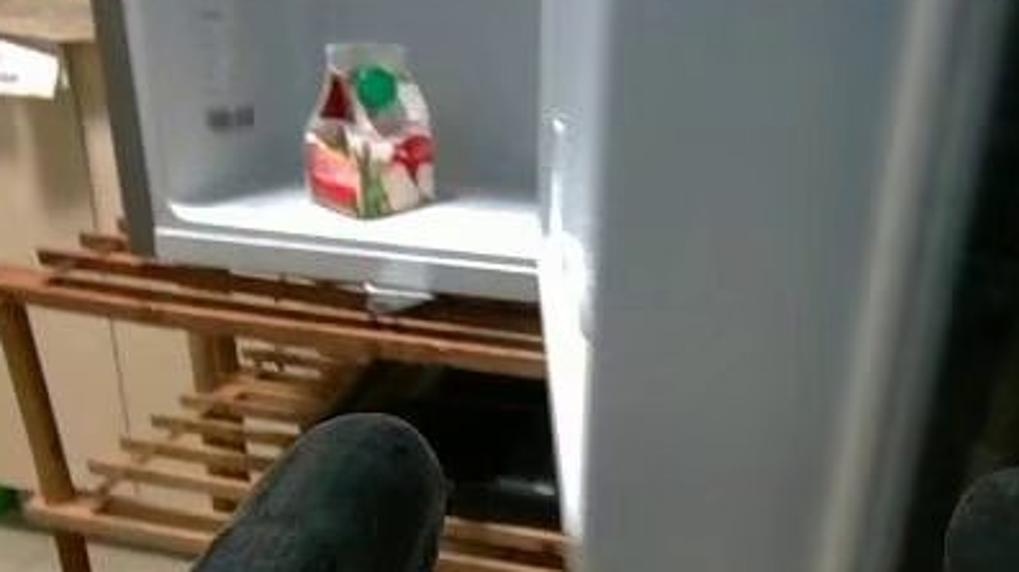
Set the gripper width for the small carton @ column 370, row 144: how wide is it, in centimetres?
8.6 centimetres
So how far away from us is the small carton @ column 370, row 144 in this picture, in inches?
28.0 inches
